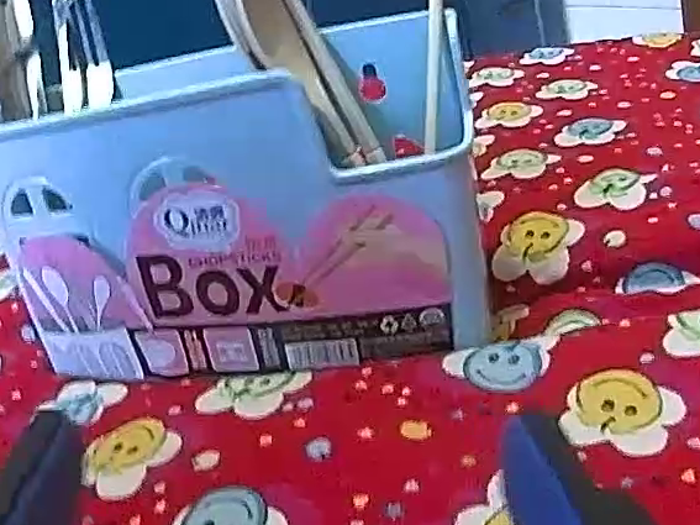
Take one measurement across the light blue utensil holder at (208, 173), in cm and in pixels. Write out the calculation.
Physical size ≈ 12.8 cm
Edges: (203, 52), (254, 371)
Apparent size = sqrt((254 - 203)^2 + (371 - 52)^2) = 323 px
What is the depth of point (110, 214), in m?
0.265
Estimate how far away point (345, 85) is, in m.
0.281
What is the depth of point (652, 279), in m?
0.283
